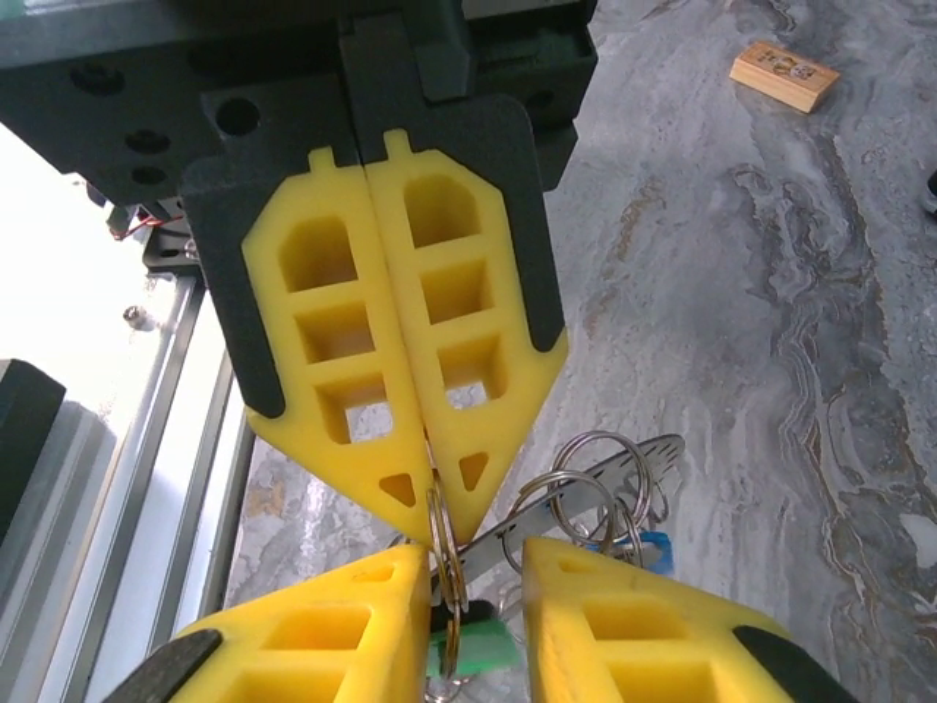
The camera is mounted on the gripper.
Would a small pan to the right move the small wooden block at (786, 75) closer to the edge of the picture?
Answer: no
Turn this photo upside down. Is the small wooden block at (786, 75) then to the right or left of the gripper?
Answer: left
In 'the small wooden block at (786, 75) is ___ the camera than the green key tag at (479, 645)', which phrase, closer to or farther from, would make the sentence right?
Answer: farther from
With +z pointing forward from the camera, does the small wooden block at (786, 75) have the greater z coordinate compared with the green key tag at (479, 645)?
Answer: yes
